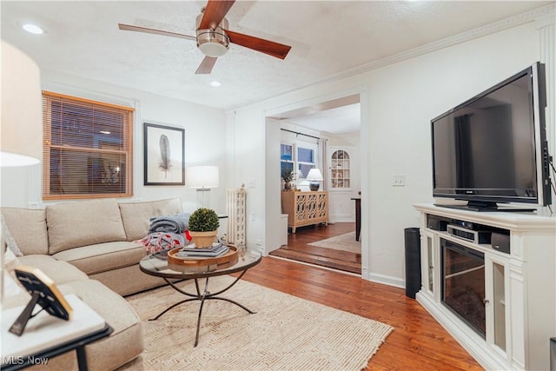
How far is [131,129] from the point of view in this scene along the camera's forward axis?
3.95m

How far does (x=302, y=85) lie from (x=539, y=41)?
7.79ft

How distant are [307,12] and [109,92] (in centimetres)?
290

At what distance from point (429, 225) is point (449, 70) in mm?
1504

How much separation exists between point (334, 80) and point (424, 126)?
127cm

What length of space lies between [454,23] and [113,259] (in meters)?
3.72

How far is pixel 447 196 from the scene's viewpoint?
2.38 metres

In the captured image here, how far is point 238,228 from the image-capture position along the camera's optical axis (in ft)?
14.9

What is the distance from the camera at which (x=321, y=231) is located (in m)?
6.32

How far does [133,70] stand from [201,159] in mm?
1712

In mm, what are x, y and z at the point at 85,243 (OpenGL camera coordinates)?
(-1991, -602, -2920)

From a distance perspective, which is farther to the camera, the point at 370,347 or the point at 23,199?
the point at 23,199

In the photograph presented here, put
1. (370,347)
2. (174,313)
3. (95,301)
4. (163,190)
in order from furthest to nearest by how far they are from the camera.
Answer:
1. (163,190)
2. (174,313)
3. (370,347)
4. (95,301)

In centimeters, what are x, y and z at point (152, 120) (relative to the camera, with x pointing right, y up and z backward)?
(-185, 96, -415)

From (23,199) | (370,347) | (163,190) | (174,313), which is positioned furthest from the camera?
(163,190)

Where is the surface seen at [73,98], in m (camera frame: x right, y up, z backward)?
(-2.50, 1.06, -3.44)

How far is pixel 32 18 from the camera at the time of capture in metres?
2.29

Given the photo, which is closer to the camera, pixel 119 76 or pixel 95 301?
pixel 95 301

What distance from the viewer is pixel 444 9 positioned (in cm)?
221

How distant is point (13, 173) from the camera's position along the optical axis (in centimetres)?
303

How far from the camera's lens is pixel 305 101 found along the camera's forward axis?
3.88 metres

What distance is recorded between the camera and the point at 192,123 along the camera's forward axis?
182 inches

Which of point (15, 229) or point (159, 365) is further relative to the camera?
point (15, 229)
